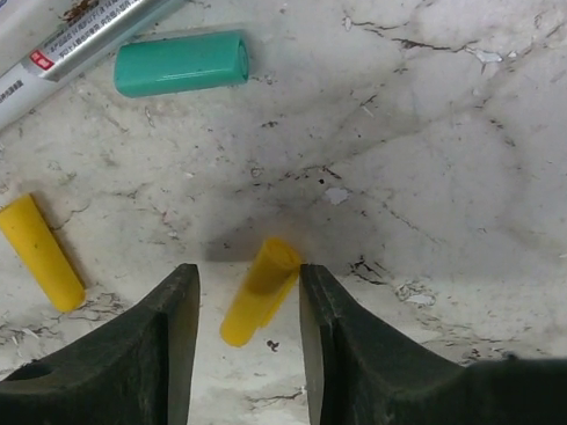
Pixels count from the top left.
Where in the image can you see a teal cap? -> <181, 63>
